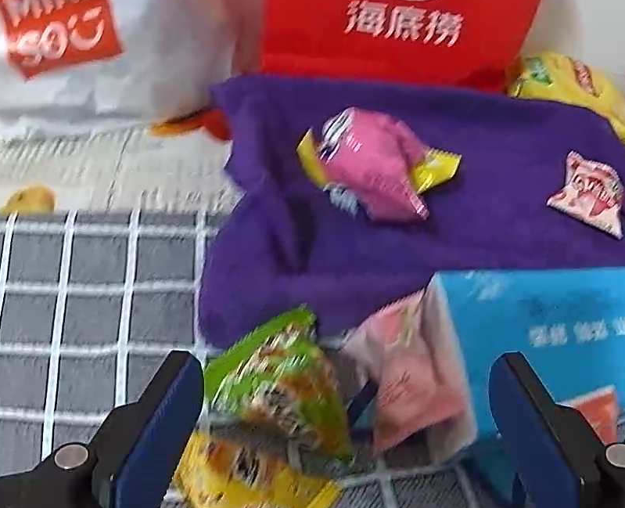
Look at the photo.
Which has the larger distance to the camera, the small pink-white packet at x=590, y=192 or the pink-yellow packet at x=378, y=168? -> Probably the small pink-white packet.
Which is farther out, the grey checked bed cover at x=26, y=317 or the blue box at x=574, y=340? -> Farther: the grey checked bed cover
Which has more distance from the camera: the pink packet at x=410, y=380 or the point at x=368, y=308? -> the point at x=368, y=308
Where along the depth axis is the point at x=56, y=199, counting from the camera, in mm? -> Looks like 309 millimetres.
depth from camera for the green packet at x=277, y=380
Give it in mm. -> It's about 200 millimetres away.
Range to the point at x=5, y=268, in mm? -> It's 257 millimetres away.
